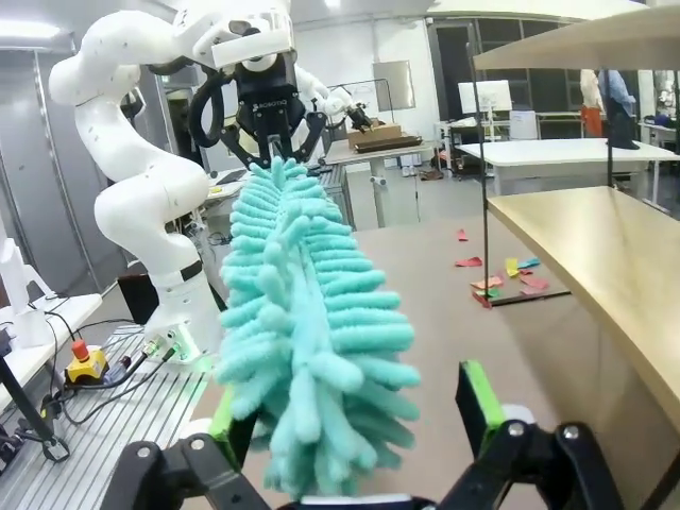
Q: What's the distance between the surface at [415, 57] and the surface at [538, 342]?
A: approx. 6.49 metres
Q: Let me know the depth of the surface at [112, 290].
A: approx. 3.78 metres
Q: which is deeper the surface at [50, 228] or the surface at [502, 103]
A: the surface at [502, 103]
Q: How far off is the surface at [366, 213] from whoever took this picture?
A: approx. 3.25 metres
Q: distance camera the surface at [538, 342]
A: approx. 0.44 metres
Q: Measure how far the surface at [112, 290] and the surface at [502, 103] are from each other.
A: approx. 5.64 metres
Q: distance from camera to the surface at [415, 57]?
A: approx. 5.76 metres
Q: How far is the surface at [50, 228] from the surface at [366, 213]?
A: approx. 3.27 metres
